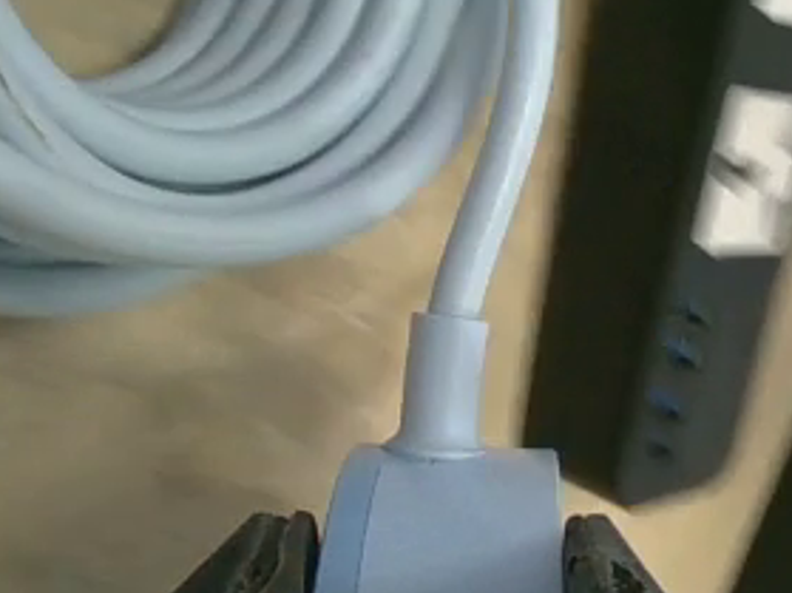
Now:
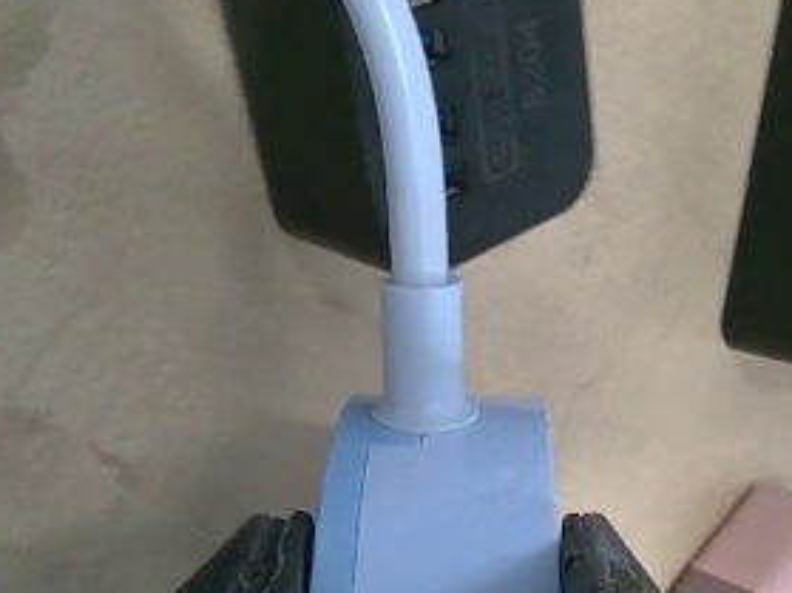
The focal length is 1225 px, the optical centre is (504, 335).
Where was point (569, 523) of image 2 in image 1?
on the gripper
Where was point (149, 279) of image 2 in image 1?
hidden
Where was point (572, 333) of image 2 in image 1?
hidden
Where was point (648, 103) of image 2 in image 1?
hidden
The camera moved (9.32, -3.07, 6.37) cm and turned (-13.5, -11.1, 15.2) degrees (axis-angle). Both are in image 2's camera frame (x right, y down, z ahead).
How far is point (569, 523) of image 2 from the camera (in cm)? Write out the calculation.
Match in image 1: it moves with the camera, so can't triangulate
Depth by eye ≈ 13.7 cm
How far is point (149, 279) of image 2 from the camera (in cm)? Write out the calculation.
Match in image 1: hidden, so can't triangulate
Depth by eye ≈ 19.9 cm
